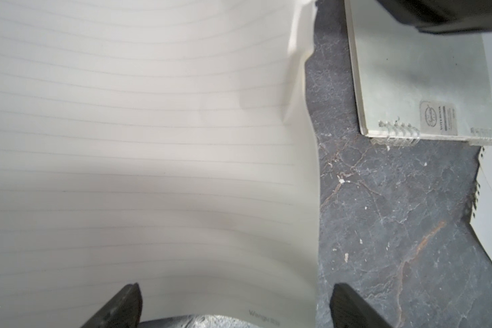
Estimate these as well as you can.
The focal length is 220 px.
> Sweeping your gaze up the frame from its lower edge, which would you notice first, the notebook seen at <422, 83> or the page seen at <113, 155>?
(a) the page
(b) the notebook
(a)
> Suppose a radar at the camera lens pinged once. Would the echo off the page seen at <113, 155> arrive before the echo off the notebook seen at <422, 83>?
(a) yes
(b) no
(a)
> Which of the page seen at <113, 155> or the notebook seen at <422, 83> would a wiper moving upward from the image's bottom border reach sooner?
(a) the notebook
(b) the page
(b)
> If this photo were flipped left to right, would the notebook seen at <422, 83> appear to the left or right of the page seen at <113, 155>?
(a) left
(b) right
(a)
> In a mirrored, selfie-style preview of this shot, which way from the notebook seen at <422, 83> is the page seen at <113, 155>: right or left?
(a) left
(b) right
(b)
